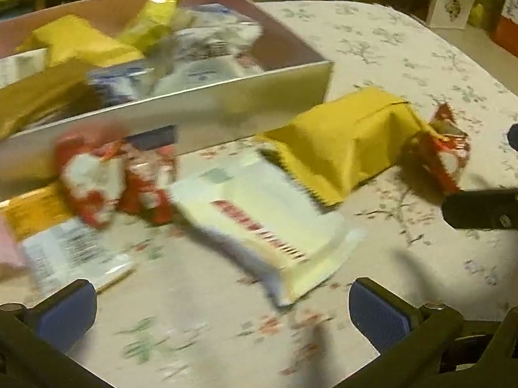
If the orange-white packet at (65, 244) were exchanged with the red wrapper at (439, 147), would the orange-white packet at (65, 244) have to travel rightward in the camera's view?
Yes
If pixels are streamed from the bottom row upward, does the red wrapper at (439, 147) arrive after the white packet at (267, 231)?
Yes
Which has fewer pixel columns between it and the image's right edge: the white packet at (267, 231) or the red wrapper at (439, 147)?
The red wrapper
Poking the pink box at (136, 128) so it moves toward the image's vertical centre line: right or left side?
Left
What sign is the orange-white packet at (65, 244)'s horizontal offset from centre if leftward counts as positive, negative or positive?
Positive
